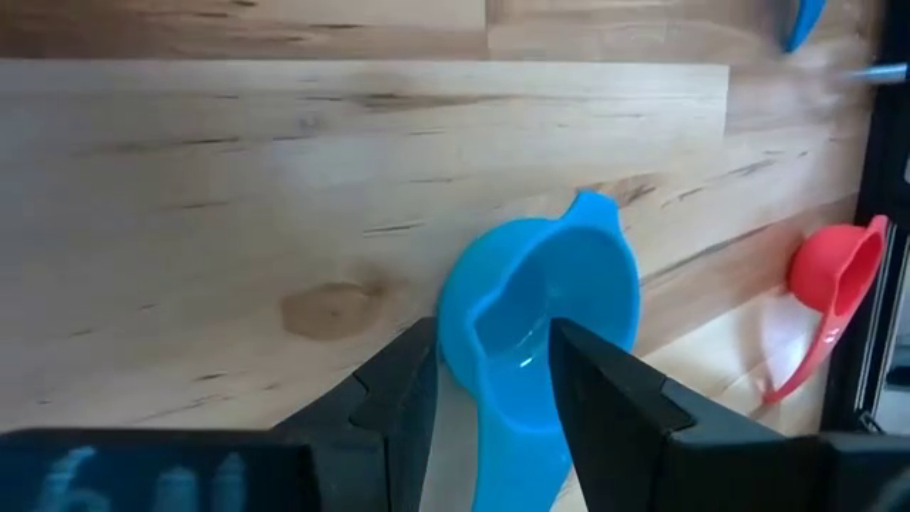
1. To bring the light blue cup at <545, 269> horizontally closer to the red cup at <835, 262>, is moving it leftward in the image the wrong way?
yes
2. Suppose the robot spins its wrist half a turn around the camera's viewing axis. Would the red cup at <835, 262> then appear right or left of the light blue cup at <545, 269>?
left
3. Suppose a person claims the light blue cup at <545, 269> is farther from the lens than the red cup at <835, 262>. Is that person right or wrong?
wrong
